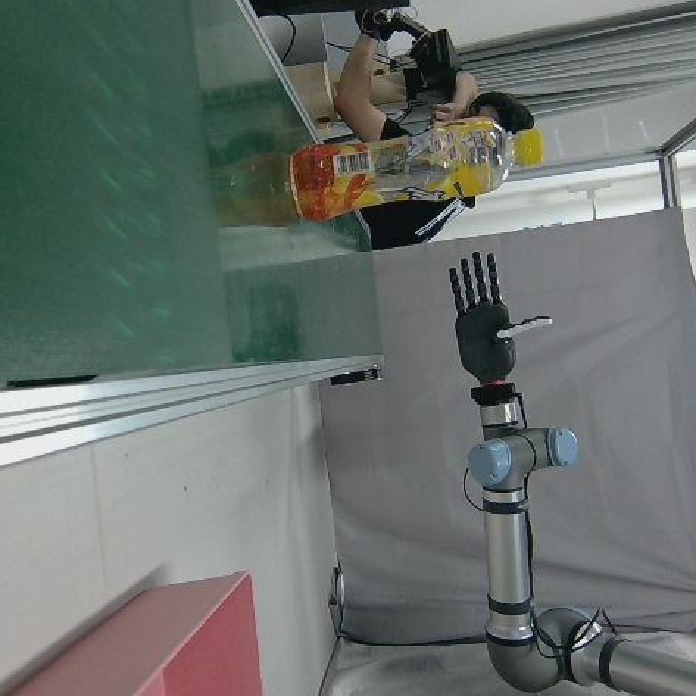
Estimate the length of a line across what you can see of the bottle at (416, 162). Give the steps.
Real span ≈ 6.2 cm
Edges: (412, 135), (423, 199)
Span in the image = √((423 - 412)² + (199 - 135)²) = 65 px
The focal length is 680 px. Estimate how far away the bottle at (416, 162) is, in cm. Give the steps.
Distance from the camera = focal length · real span / span in the image = 680 · 6.2 / 65 = 64.9 cm
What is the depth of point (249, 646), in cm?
66.9
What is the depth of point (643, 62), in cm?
270.7
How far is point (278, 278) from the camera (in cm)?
50.7
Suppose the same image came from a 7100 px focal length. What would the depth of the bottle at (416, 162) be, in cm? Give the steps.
Distance from the camera = focal length · real span / span in the image = 7100 · 6.2 / 65 = 677.2 cm
